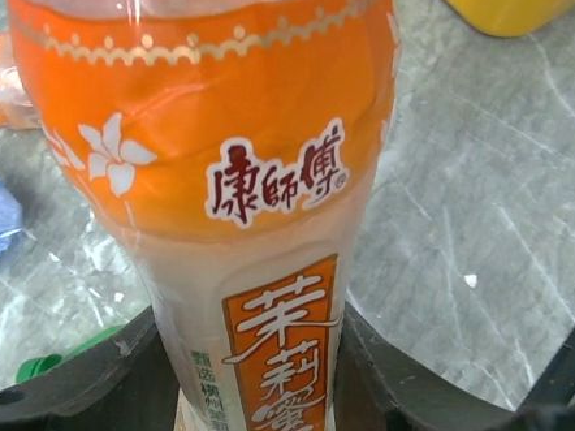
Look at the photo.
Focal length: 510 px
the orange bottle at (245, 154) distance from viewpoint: 0.070 metres
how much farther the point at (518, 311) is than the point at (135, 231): 0.266 metres
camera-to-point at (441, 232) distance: 0.362 metres
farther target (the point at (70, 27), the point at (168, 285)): The point at (168, 285)
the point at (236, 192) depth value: 0.073 metres
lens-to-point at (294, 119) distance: 0.070 metres
